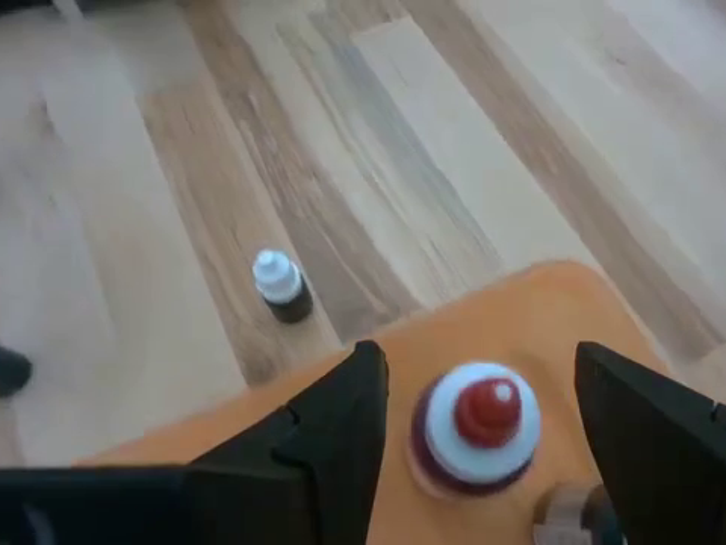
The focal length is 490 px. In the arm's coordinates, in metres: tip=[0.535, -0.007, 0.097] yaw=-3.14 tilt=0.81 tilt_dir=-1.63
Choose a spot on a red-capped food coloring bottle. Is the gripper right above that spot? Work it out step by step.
Red-capped food coloring bottle: at (475, 423)
Going straight down, the gripper lands at: (475, 375)
Error right in the picture ≈ -0.001 m
Error up in the picture ≈ -0.012 m
Picture right, in the arm's axes = (cos(yaw), sin(yaw)) = (cos(-3.14), sin(-3.14)) = (-1.000, -0.002)
Picture up, in the arm's axes = (-sin(yaw), cos(yaw)) = (0.002, -1.000)
Move = error right · picture right + error up · picture up = -0.001 · (-1.000, -0.002) + (-0.012) · (0.002, -1.000) = (0.001, 0.012) m
Goal = tip + move = (0.535, -0.007) + (0.001, 0.012) = (0.536, 0.005) m
Length of the move = √(0.001² + 0.012²) = 0.012 m
Lined up (within 0.02 m)? 0.012 < 0.02, so yes
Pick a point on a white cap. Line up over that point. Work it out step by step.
White cap: at (277, 274)
Going straight down, the gripper lands at: (475, 375)
Error right in the picture ≈ -0.068 m
Error up in the picture ≈ 0.053 m
Picture right, in the arm's axes = (cos(yaw), sin(yaw)) = (cos(-3.14), sin(-3.14)) = (-1.000, -0.002)
Picture up, in the arm's axes = (-sin(yaw), cos(yaw)) = (0.002, -1.000)
Move = error right · picture right + error up · picture up = -0.068 · (-1.000, -0.002) + 0.053 · (0.002, -1.000) = (0.068, -0.053) m
Goal = tip + move = (0.535, -0.007) + (0.068, -0.053) = (0.603, -0.060) m
Length of the move = √(0.068² + (-0.053)²) = 0.086 m
Lined up to begin with (within 0.02 m)? 0.086 ≥ 0.02, so no
